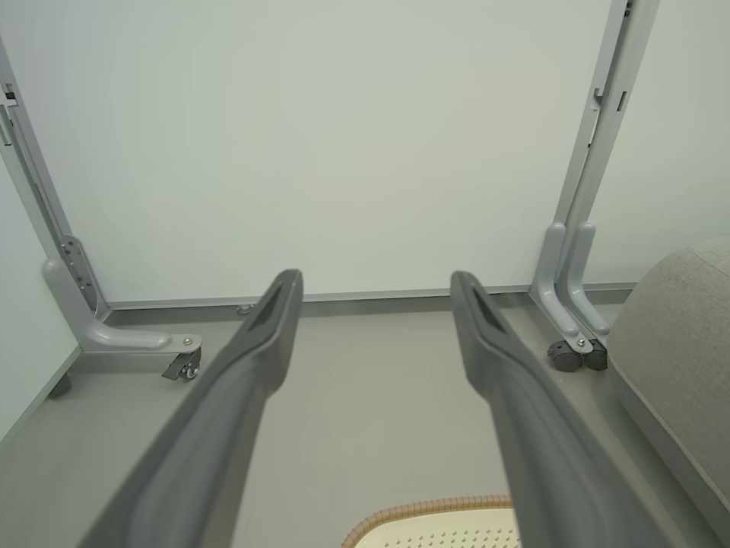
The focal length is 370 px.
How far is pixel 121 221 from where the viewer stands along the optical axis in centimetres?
68.1

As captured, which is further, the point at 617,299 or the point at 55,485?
the point at 617,299

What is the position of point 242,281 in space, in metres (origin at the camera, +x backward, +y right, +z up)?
(-0.778, -0.258, -0.016)

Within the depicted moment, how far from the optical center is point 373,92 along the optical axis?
1.988ft

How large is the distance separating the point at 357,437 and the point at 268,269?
367mm

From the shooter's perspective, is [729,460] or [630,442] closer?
[729,460]

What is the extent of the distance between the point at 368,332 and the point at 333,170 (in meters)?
0.365

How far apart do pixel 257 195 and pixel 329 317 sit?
337 mm

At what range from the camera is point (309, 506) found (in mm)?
535

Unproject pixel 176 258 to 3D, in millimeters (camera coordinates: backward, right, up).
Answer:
(-733, -375, 32)

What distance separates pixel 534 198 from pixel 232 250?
0.616 m

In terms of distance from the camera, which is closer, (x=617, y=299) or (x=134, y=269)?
(x=134, y=269)

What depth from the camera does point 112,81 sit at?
1.823ft

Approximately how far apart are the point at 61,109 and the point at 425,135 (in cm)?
60.3

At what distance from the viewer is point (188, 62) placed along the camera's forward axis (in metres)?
0.554

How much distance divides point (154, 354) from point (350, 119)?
552 millimetres

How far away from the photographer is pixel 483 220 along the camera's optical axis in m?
0.757

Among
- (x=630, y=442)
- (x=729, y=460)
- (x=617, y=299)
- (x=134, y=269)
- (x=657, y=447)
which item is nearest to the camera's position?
(x=729, y=460)

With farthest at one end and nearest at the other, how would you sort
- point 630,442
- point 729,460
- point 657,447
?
1. point 630,442
2. point 657,447
3. point 729,460

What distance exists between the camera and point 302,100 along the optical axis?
23.66 inches

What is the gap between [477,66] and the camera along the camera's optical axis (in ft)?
1.972

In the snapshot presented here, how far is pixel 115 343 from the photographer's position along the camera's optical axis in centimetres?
66.5

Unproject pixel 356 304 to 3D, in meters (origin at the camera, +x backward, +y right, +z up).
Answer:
(-0.919, -0.022, -0.072)
